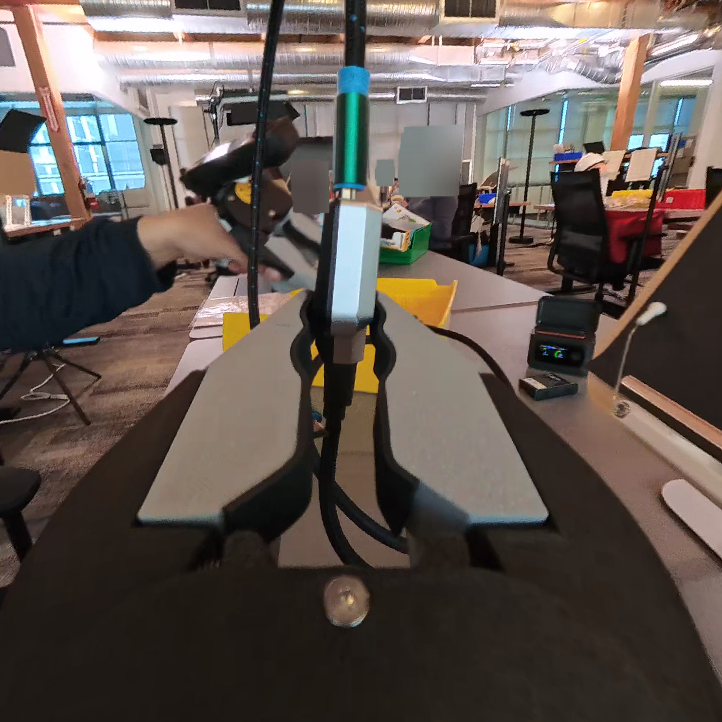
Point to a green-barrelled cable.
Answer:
(350,137)

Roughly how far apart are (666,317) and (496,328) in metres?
0.398

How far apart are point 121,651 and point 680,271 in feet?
1.277

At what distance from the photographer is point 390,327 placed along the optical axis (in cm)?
11.2

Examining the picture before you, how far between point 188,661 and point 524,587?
42mm

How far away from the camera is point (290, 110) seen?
1.068 ft

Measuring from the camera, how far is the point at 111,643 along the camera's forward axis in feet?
0.156

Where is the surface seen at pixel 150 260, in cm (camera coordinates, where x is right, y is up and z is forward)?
(-21.5, 10.6, 38.2)

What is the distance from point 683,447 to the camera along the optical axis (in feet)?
0.797

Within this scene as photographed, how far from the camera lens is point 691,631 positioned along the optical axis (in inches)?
2.20

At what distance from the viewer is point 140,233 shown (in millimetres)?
372

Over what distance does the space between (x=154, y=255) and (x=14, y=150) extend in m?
2.293

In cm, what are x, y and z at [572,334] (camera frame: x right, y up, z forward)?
(27.7, 4.1, 52.6)

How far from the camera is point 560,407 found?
46.5cm

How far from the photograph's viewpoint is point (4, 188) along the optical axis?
5.888 ft
